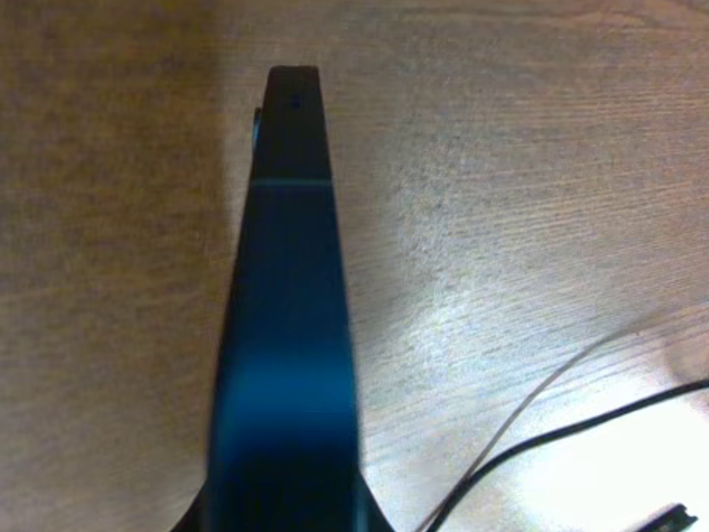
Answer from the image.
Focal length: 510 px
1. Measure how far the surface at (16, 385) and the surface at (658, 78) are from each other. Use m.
0.206m
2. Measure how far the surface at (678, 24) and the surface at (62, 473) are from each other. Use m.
0.221m
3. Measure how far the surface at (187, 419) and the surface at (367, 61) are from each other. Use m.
0.105m
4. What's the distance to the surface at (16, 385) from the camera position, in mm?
That's 105mm.
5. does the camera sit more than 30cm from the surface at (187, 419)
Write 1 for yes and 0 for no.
0
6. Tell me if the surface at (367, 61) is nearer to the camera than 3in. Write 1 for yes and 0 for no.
0
